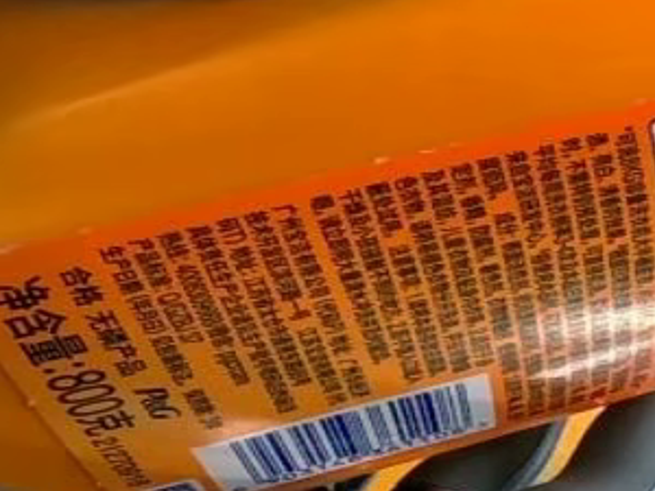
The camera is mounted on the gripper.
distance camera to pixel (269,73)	111 mm.
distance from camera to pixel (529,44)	114 mm.
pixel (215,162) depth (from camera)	112 mm.
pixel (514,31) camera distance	114 mm.
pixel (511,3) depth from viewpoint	114 mm.
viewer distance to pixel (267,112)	112 mm.
